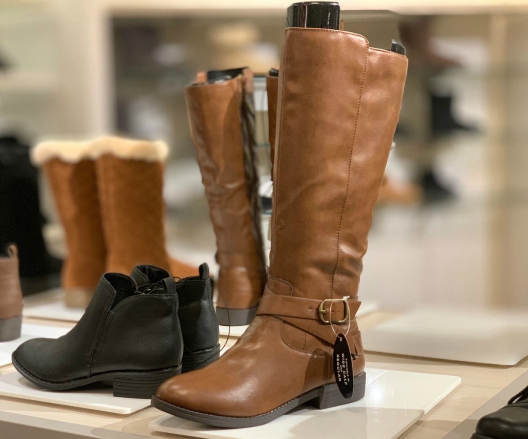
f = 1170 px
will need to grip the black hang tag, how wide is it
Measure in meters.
Maybe 0.02m.
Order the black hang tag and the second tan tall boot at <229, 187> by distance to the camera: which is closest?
Pretty sure it's the black hang tag.
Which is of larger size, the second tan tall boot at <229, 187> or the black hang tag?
The bigger one is the second tan tall boot.
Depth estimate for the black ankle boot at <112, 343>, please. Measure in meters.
The black ankle boot at <112, 343> sits about 1.41m away.
